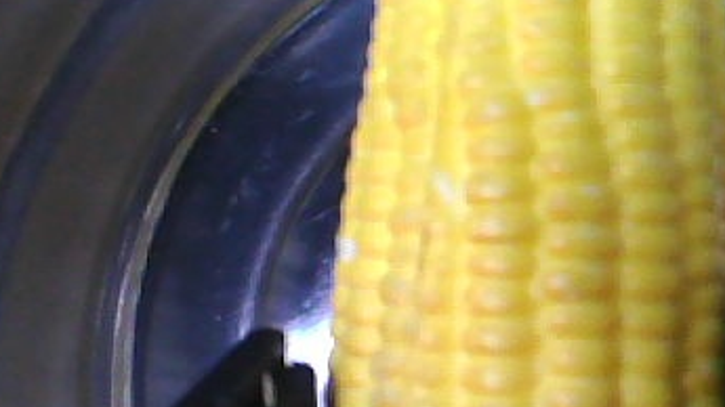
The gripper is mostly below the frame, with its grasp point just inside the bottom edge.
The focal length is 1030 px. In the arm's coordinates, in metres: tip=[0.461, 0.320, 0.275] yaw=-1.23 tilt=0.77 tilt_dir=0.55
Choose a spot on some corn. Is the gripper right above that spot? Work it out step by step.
Corn: at (536, 286)
Spot straight below the gripper: (526, 397)
Gap right in the picture ≈ 0.006 m
Gap up in the picture ≈ 0.007 m
Picture right, in the arm's axes = (cos(yaw), sin(yaw)) = (cos(-1.23), sin(-1.23)) = (0.334, -0.942)
Picture up, in the arm's axes = (-sin(yaw), cos(yaw)) = (0.942, 0.334)
Move = gap right × picture right + gap up × picture up = 0.006 × (0.334, -0.942) + 0.007 × (0.942, 0.334) = (0.009, -0.003) m
New position = tip + move = (0.461, 0.320) + (0.009, -0.003) = (0.470, 0.317) m
Length of the move = √(0.009² + (-0.003)²) = 0.009 m
Lined up (within 0.02 m)? 0.009 < 0.02, so yes
